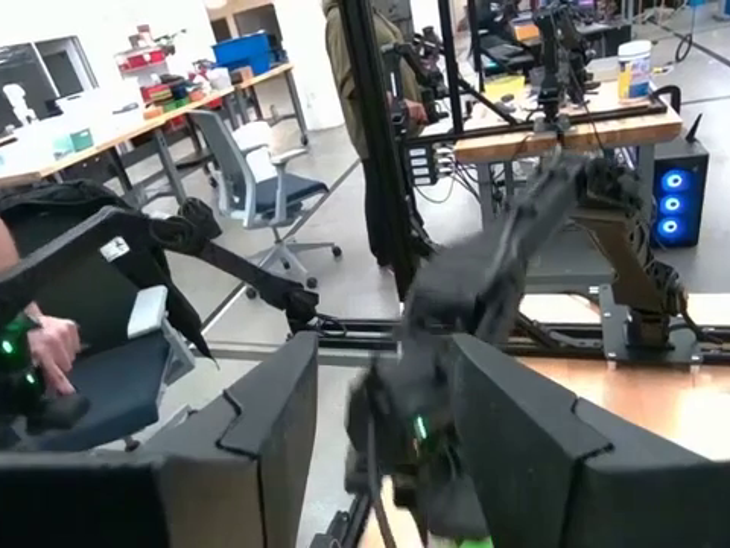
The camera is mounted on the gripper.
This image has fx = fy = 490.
The table at <85, 148> appears at a camera distance of 3.13 m.
From the lens, point <446, 321> is about 0.37 m away.
Point <107, 423> sits 1.40 m from the camera.
Looking at point <415, 254> and point <131, 303>, the camera sits closer to point <415, 254>.
